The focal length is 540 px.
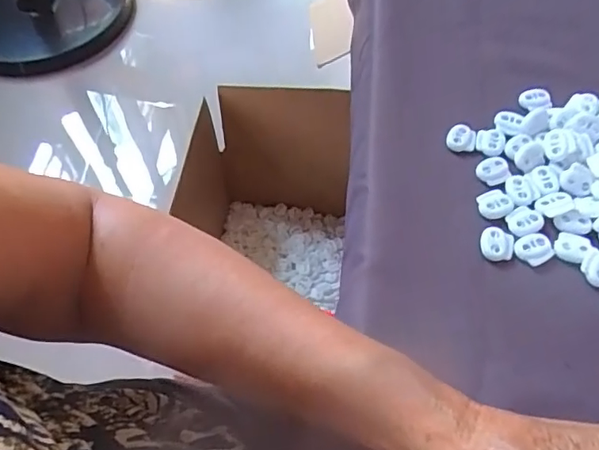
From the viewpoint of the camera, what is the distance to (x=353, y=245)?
341 mm

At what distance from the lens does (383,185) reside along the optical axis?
36.2cm

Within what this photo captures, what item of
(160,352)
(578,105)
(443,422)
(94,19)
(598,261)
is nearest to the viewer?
(443,422)

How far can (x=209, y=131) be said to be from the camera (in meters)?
0.80

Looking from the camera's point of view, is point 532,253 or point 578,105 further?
point 578,105

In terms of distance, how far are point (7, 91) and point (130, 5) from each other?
0.39 metres

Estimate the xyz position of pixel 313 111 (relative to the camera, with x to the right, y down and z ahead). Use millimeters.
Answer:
(20, -162, 767)

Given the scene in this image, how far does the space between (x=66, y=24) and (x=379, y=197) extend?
1.41m

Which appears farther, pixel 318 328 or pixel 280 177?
pixel 280 177

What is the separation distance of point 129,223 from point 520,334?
222 millimetres

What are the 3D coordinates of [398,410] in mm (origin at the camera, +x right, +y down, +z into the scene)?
(39, 73, 212)

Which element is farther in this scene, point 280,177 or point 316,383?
point 280,177

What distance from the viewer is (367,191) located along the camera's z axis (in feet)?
1.19

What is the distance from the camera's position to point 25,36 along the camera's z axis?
3.840 ft

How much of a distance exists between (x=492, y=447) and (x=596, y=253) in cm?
17.7

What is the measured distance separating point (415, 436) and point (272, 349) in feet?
0.23

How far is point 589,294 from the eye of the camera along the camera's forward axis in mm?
312

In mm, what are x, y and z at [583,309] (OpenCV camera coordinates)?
(163, 48, 309)

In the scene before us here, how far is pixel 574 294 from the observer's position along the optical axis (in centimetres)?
31.3

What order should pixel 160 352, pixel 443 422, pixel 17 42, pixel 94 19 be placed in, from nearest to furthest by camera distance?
pixel 443 422, pixel 160 352, pixel 17 42, pixel 94 19

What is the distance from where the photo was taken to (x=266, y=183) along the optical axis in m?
0.90

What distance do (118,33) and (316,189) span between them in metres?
0.84

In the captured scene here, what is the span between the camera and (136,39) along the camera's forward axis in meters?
1.94
